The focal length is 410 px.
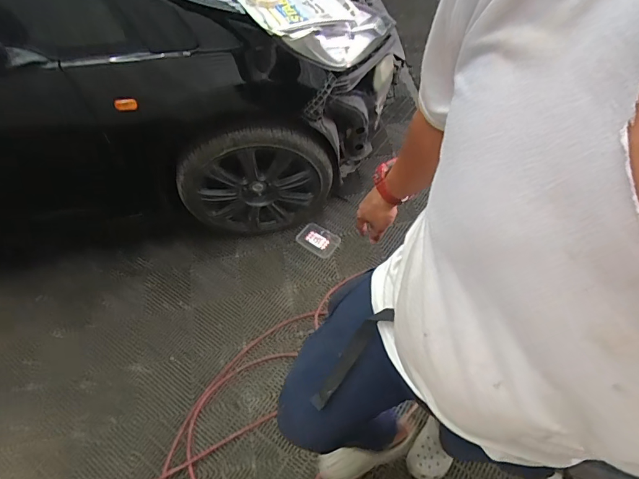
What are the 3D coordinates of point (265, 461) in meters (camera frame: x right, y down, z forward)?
(-0.177, 0.727, 1.341)

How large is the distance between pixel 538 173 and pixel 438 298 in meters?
0.165

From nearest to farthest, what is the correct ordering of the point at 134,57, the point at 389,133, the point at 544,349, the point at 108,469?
1. the point at 544,349
2. the point at 134,57
3. the point at 108,469
4. the point at 389,133

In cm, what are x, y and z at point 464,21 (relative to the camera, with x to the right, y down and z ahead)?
(9.6, -14.5, 27.2)

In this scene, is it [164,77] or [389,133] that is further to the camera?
[389,133]

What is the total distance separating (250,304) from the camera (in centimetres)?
164.7

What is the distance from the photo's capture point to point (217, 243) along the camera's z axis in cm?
181.9

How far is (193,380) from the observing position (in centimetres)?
149.4

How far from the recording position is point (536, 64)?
0.229 meters

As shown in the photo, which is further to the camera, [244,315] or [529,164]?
[244,315]

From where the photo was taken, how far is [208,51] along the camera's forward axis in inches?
45.14

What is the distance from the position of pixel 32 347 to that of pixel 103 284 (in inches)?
13.73

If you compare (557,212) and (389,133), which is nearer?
(557,212)

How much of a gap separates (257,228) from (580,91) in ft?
5.258

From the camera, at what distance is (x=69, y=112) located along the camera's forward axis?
47.10 inches

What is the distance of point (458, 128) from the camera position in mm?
288

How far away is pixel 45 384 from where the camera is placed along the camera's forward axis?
5.047ft

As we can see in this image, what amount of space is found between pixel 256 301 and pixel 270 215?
35.9cm

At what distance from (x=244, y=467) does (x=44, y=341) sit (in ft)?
3.111

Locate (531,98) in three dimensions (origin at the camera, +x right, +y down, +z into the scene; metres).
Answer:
(0.120, -0.080, 0.232)

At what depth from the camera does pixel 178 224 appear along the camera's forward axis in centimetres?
177.4

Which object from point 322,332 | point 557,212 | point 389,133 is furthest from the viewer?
point 389,133

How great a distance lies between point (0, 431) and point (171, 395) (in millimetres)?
604
